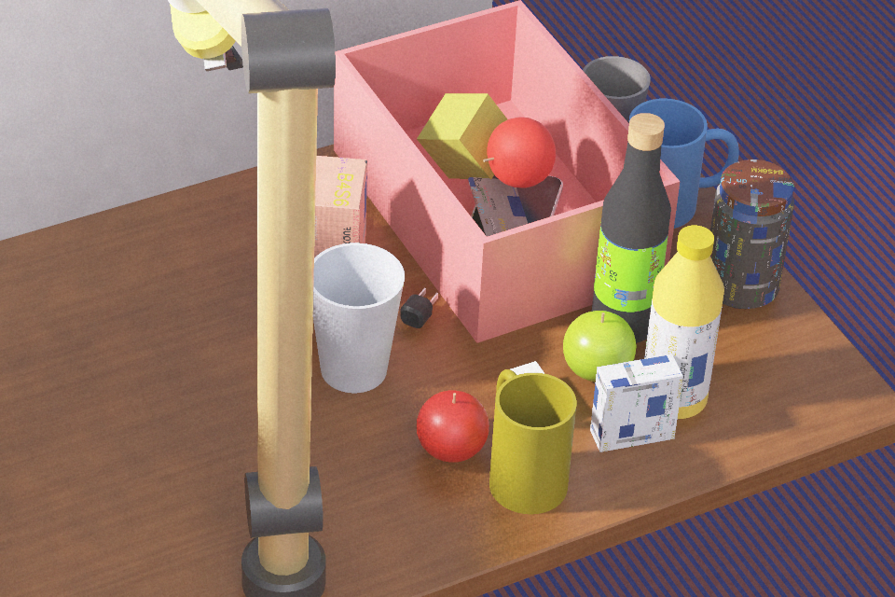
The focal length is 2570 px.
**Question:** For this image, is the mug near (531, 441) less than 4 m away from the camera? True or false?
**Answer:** True

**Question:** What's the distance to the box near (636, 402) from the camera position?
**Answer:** Roughly 2.20 m

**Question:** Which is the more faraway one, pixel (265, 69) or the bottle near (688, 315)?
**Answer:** The bottle near (688, 315)

